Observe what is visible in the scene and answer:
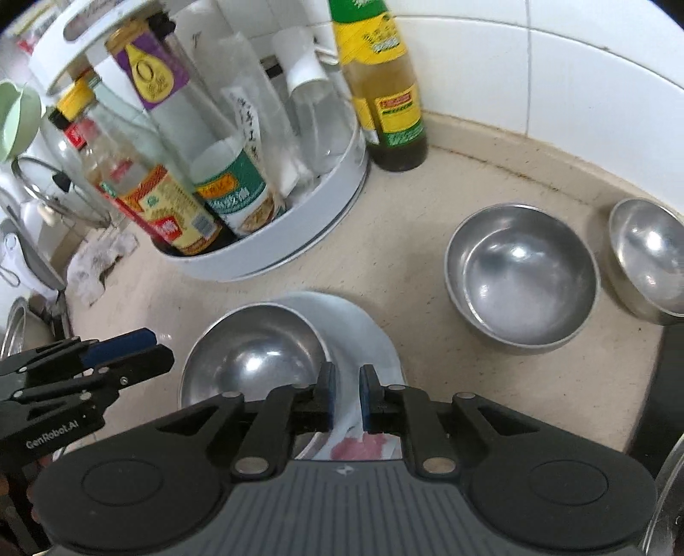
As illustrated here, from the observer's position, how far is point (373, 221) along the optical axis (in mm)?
320

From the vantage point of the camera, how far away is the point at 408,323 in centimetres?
25.6

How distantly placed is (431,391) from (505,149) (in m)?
0.260

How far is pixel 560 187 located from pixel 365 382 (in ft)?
1.006

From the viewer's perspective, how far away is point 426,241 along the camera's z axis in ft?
0.951

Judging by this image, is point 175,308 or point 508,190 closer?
point 508,190

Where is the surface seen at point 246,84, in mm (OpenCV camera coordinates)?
(-90, -190, 229)

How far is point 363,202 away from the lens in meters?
0.337

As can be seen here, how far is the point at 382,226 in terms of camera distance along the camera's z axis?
31.3cm

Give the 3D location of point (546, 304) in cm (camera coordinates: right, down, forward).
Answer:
(14.6, 0.7, 19.8)

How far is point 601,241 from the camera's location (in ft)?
0.763

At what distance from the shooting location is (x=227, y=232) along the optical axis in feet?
1.032

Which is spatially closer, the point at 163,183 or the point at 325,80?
the point at 163,183

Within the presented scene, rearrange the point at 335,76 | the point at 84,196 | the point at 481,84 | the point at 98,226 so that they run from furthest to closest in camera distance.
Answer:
the point at 98,226
the point at 84,196
the point at 335,76
the point at 481,84

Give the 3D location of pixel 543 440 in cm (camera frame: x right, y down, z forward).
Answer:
(4.6, 3.4, 5.8)

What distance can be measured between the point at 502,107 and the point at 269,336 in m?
0.309

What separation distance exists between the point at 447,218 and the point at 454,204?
2.1 cm

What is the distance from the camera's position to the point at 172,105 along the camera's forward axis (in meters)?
0.177

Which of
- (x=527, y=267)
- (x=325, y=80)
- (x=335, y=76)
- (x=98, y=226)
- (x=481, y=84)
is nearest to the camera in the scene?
(x=527, y=267)

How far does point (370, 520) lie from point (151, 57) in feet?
0.875

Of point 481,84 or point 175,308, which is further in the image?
point 175,308

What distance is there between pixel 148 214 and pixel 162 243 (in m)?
0.097

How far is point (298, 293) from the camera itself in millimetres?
274
